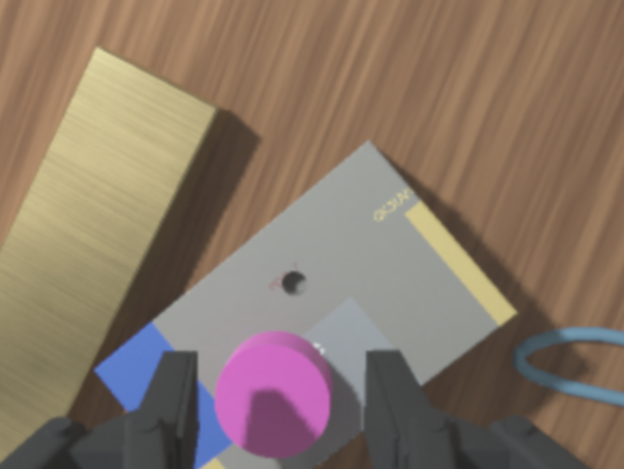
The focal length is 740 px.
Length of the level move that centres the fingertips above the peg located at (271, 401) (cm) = 1.1
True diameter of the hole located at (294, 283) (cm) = 0.7
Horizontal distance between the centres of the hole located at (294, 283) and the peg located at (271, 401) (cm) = 2.8
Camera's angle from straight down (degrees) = 8
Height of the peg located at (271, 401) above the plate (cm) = 1.4
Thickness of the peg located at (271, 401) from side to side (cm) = 2.9
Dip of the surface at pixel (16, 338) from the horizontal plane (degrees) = 0
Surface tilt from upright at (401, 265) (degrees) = 90
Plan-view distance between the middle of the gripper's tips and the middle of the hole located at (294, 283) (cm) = 1.7
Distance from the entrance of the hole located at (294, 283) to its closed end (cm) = 0.6
